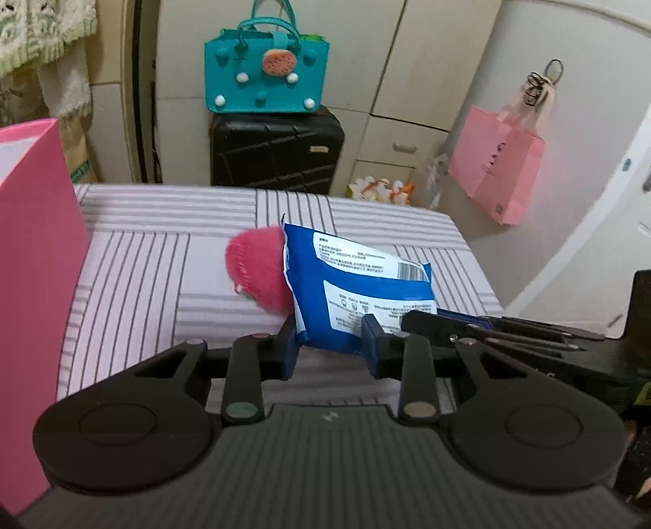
- Report the depth value at the teal handbag at (x=265, y=81). Roughly is fine. Spell it out.
- twenty-five inches
- Distance of the pink plush toy at (x=261, y=276) from camera < 20 inches? Yes or no?
- yes
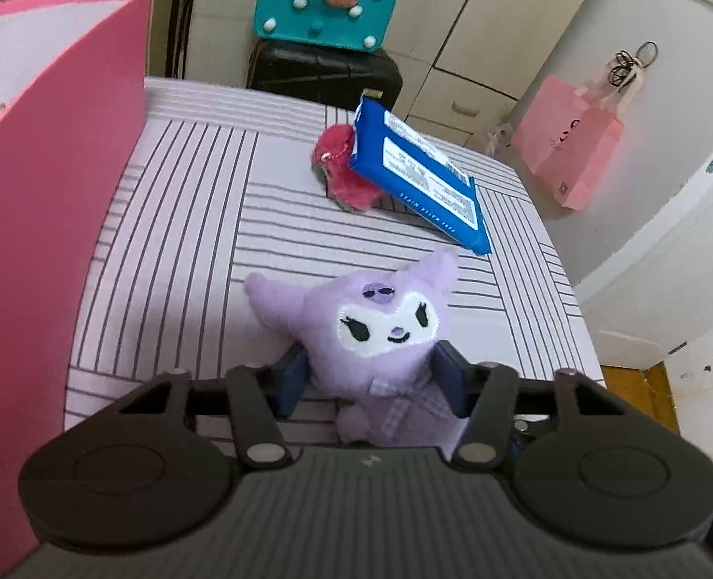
- Report the depth value at the striped table at (x=182, y=236). Roughly is fine. Spell it out.
- seven inches
- Distance of the black suitcase at (x=322, y=71) from camera < 14 inches? Yes or no?
- no
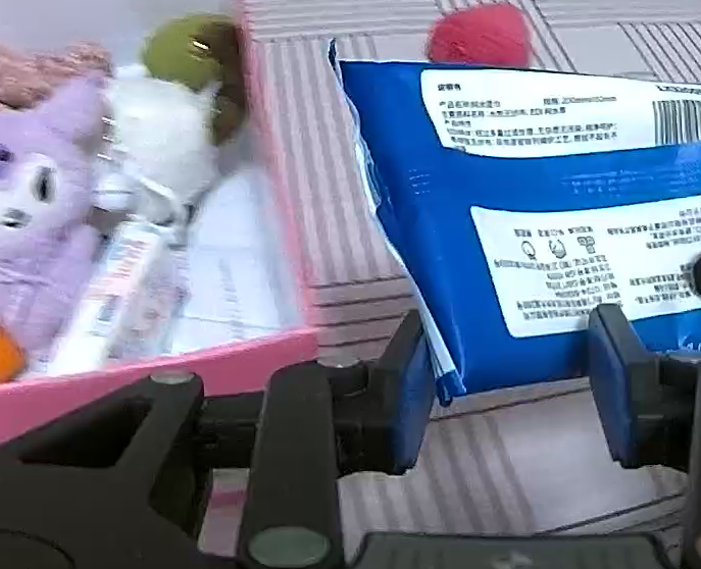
- Report the depth value at the blue wipes pack at (x=561, y=204). Roughly is fine. Spell it out.
- seven inches
- Distance of the pink pom-pom at (x=480, y=36) from camera < 41 inches? Yes or no?
- yes
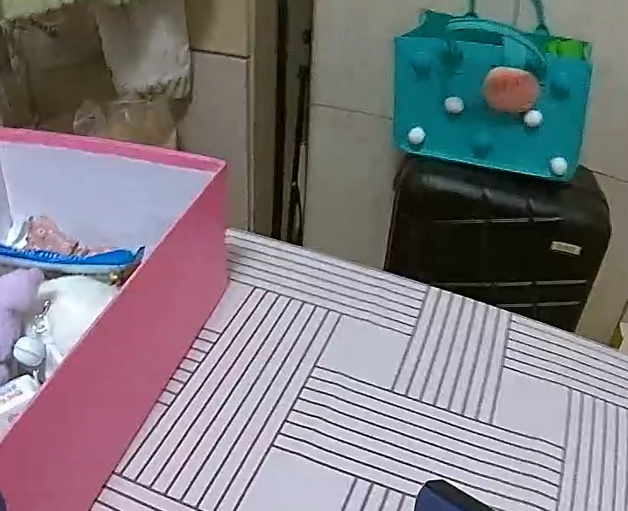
- Report the depth value at the teal bag at (x=491, y=93). Roughly is fine. Spell it out.
- thirty-four inches
- Distance of the spot at (x=447, y=440) from camera < 30 inches? Yes or no?
- yes
